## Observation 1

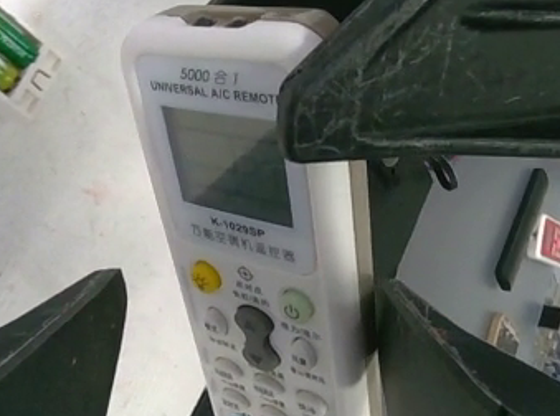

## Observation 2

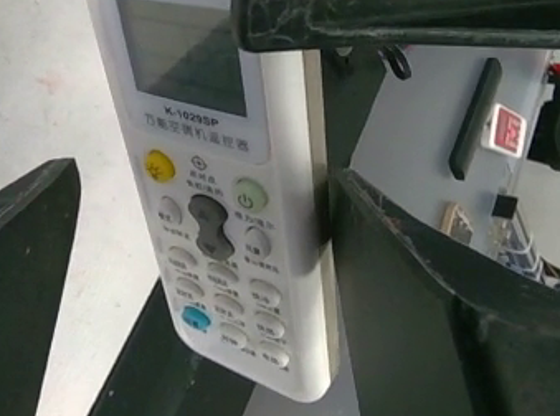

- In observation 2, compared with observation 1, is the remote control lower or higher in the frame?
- Higher
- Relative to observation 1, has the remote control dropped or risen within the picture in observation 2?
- Risen
